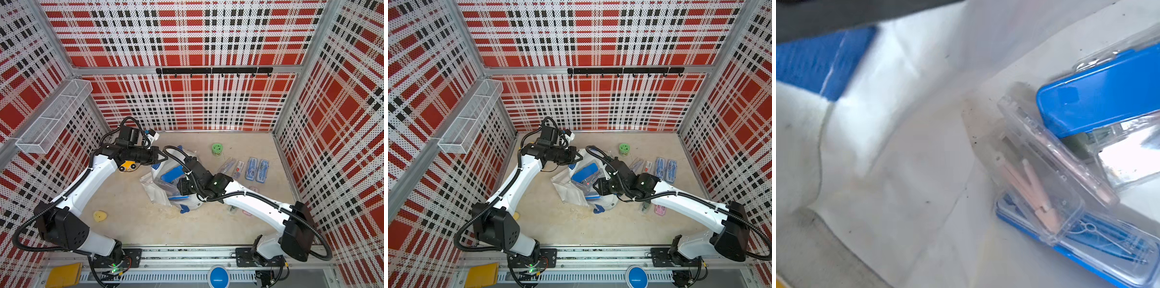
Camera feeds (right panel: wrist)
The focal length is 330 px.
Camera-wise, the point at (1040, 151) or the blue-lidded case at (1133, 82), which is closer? The blue-lidded case at (1133, 82) is in front.
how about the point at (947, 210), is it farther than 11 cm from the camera Yep
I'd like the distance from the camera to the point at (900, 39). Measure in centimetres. The point at (900, 39) sits about 14.7 cm away.
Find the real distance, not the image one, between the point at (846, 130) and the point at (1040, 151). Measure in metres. My estimate is 0.195 m.
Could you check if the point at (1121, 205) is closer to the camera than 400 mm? Yep
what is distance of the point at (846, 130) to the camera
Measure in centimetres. Estimated at 17.2 cm.
